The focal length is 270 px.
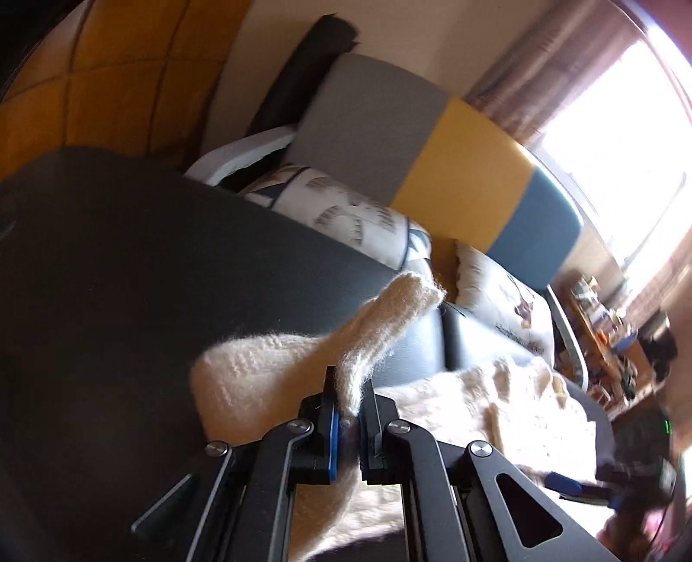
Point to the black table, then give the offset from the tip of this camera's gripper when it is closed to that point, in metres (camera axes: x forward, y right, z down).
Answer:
(129,281), offset (0.060, -0.203, -0.055)

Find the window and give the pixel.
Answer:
[627,143]

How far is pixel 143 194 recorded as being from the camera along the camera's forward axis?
26.2 cm

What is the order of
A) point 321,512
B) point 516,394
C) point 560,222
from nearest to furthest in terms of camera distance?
point 321,512 → point 516,394 → point 560,222

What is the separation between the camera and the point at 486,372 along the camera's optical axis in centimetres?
28.1

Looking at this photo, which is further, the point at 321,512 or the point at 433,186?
the point at 433,186

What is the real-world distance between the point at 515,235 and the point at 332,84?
80.6 centimetres

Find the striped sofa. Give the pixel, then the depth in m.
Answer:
(432, 151), 0.697 m

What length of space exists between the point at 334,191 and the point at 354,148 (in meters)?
0.211

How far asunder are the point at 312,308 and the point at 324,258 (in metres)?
0.084

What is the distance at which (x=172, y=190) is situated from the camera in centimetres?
29.2

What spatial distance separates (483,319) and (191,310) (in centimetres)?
71.3

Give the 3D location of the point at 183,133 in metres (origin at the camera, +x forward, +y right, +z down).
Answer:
(0.794, -0.679, -0.713)

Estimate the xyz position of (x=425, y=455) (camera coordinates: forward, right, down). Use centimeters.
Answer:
(6.4, 2.3, 4.3)

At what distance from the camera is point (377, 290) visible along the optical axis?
0.333m

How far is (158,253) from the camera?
0.224 metres

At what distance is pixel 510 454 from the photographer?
0.207 metres

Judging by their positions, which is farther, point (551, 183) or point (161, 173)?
point (551, 183)

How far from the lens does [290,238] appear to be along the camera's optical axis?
32.6cm

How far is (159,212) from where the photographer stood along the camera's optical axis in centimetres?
25.8
